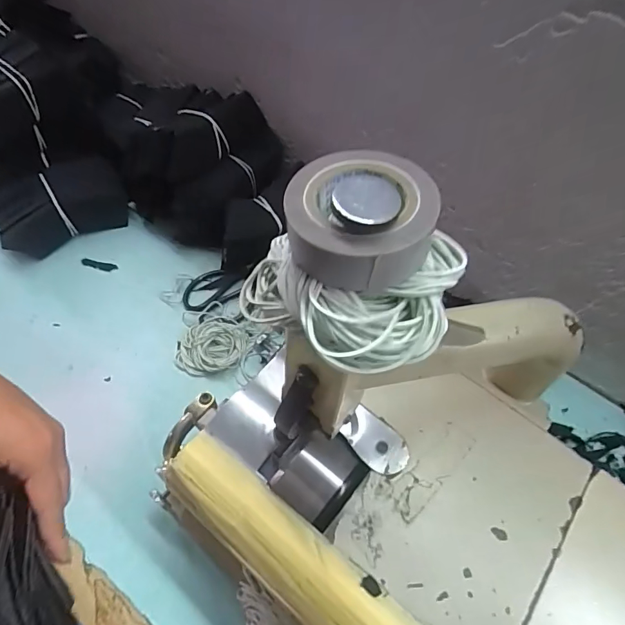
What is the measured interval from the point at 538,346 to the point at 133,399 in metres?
0.415

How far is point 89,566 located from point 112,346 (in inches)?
9.11

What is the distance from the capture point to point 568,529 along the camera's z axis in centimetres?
30.5

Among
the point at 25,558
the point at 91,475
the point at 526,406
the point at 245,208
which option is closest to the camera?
the point at 25,558

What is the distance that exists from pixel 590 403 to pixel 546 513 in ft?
0.870

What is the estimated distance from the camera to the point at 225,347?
0.520 m

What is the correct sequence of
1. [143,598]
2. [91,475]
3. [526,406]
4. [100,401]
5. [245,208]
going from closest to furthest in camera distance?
[526,406], [143,598], [91,475], [100,401], [245,208]

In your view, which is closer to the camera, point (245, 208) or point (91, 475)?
point (91, 475)

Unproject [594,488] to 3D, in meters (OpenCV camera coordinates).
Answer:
(0.211, 0.132, 0.322)

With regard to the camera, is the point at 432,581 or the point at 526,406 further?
the point at 526,406

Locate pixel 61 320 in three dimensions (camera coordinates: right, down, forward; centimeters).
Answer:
(-31.3, 1.0, 53.6)

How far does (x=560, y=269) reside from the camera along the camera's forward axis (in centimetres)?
45.2

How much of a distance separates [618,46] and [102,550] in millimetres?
601

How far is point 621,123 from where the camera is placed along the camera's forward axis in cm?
34.7

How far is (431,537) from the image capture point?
0.299 metres

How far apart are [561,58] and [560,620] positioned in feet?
1.327

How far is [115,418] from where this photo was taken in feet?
1.565

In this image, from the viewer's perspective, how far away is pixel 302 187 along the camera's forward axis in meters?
0.158

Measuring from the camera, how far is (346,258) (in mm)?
141

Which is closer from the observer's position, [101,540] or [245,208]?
[101,540]

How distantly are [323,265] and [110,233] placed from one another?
1.844ft

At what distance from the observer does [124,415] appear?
478 mm

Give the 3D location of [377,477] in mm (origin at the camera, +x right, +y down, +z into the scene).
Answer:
(48, 122, 318)
